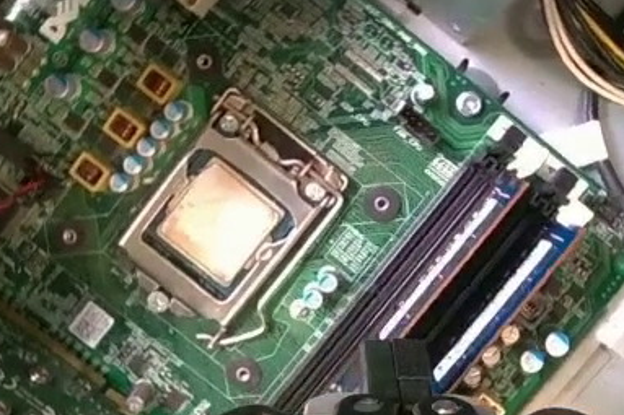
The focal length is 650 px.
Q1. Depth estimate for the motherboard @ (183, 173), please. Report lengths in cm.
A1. From the viewpoint of this photo, the motherboard @ (183, 173) is 21.1 centimetres away.

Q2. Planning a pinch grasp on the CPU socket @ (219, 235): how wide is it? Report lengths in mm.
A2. In reality, the CPU socket @ (219, 235) is 67 millimetres wide.

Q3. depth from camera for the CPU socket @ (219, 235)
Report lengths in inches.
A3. The camera is separated from the CPU socket @ (219, 235) by 8.3 inches.

